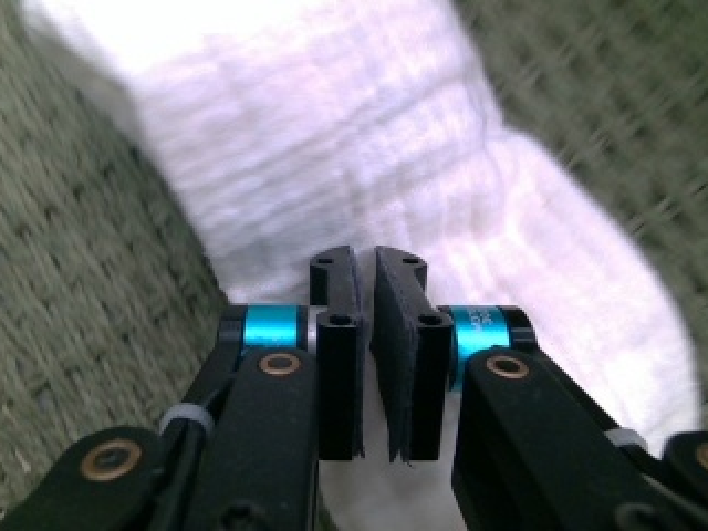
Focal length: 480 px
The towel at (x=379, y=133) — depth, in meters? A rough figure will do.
0.10 m.
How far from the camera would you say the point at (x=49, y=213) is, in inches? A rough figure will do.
5 in.
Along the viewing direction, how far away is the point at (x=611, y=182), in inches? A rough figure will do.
5 in.
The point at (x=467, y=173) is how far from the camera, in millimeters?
111 mm.
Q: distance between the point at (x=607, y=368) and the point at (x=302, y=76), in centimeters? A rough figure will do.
9 cm.
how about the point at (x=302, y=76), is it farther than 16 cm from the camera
Nope.
